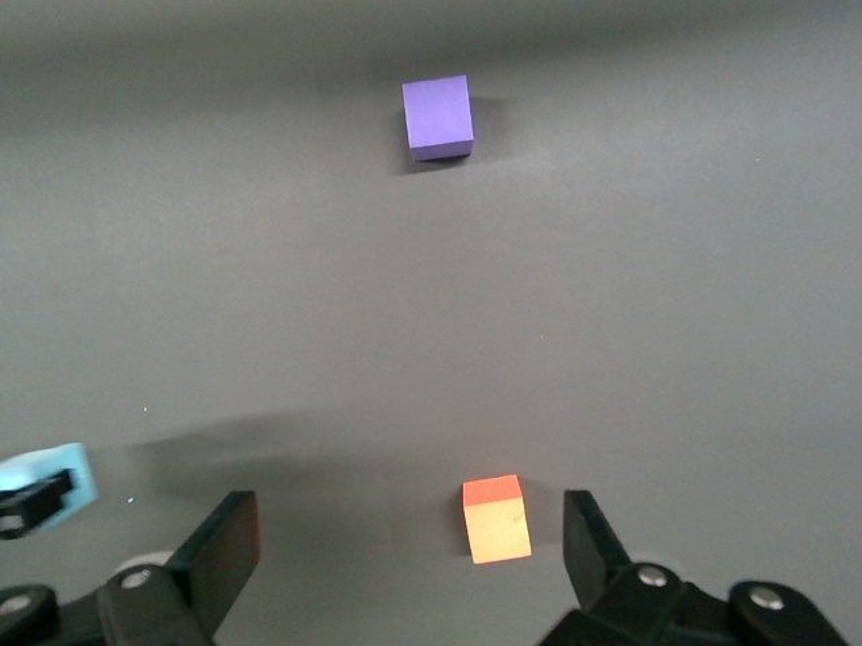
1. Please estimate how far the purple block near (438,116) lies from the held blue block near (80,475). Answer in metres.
They're about 0.474 meters apart.
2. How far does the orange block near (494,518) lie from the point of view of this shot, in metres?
0.529 meters from the camera.
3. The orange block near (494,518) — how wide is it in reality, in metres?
Just about 0.063 meters.
